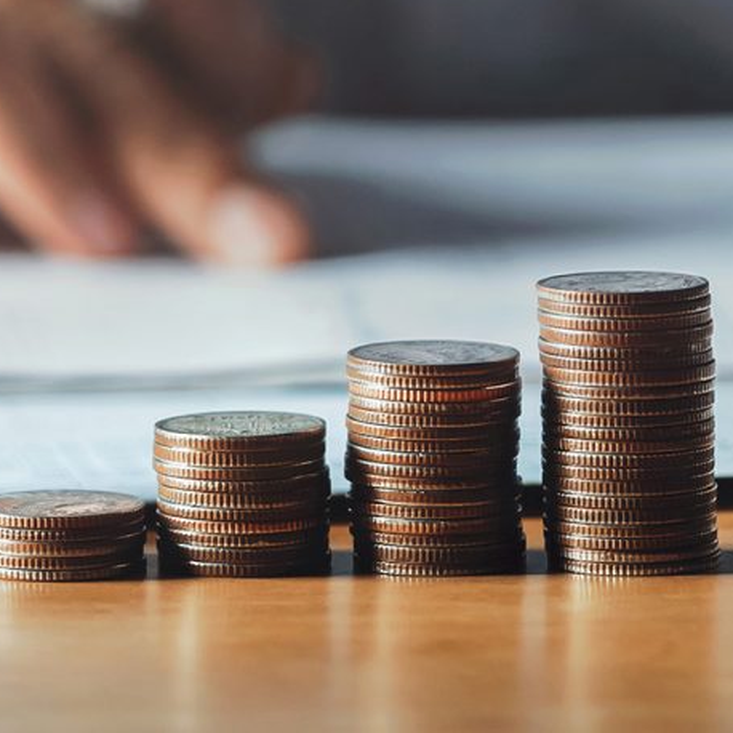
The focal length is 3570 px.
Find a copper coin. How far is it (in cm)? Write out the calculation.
Location: (626, 320)
Edge pixels: (536, 320), (714, 319)
Span in the image = sqrt((714 - 536)^2 + (320 - 319)^2) = 178 px
Physical span: about 2.2 cm
Depth = focal length * physical span / span in the image = 3570 * 2.2 / 178 = 44.1 cm
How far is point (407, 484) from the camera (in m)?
0.444
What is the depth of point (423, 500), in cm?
44.4
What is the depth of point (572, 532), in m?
0.446
